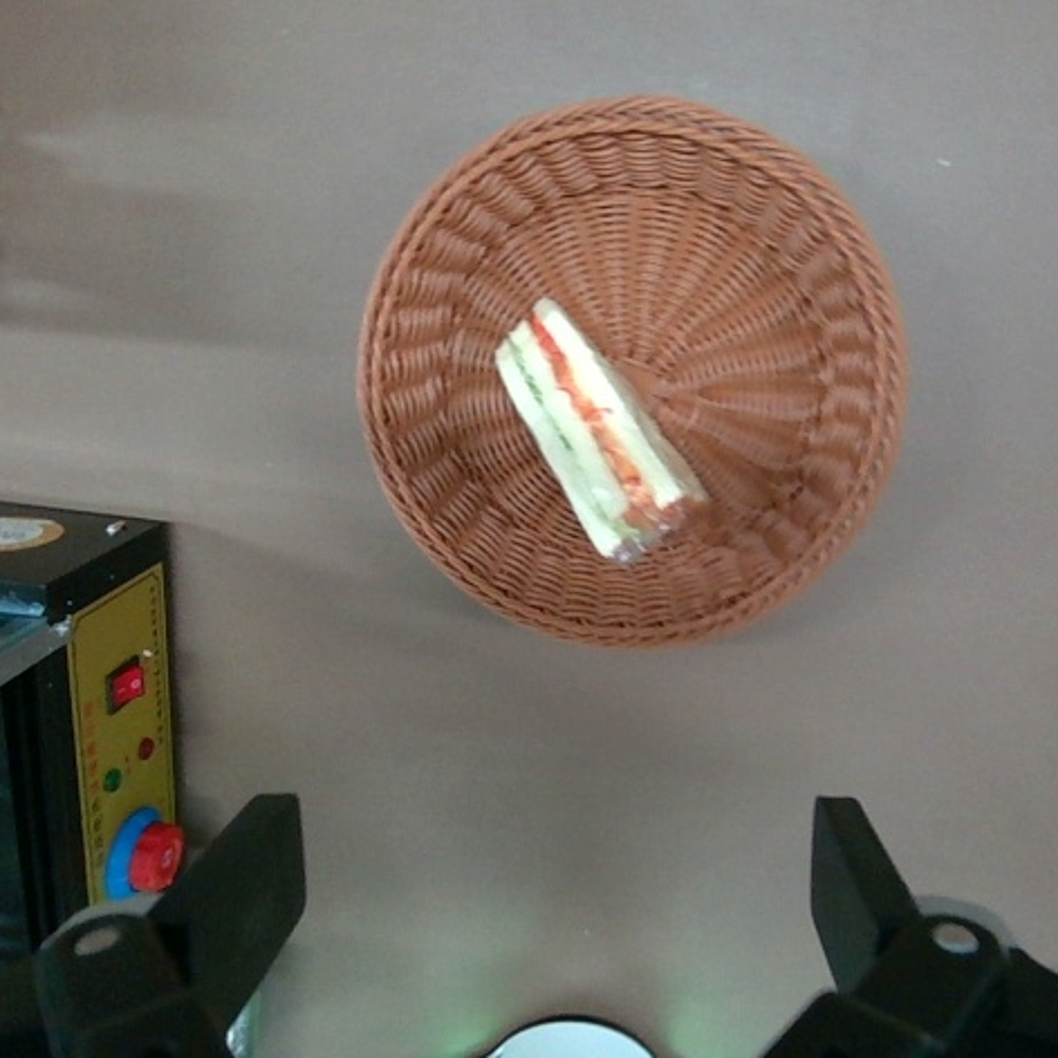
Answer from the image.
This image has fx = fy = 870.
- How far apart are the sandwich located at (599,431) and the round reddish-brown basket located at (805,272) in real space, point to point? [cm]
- 15.3 cm
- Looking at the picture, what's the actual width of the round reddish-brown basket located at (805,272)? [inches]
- 11.5 in
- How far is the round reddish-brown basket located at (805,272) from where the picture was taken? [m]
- 0.479 m
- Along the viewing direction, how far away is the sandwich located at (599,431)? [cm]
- 43.3 cm
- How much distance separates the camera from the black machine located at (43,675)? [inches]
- 17.4 in
